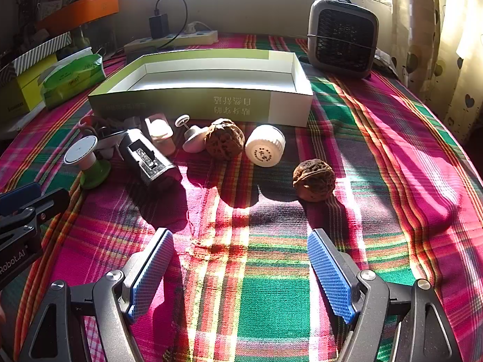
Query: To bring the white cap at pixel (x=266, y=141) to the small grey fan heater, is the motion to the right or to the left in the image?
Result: right
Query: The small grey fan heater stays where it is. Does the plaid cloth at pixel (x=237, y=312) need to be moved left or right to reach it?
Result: right
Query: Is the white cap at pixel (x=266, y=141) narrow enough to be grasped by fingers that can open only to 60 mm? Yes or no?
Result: yes
